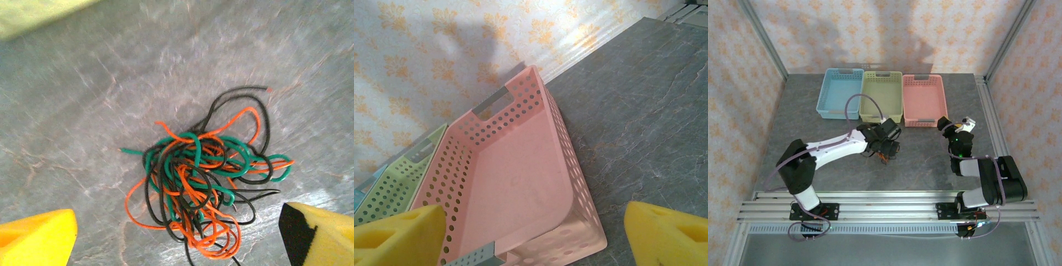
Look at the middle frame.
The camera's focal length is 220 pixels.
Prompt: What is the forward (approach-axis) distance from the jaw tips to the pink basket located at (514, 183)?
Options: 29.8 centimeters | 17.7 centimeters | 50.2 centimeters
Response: 17.7 centimeters

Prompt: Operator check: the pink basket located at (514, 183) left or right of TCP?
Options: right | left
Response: left

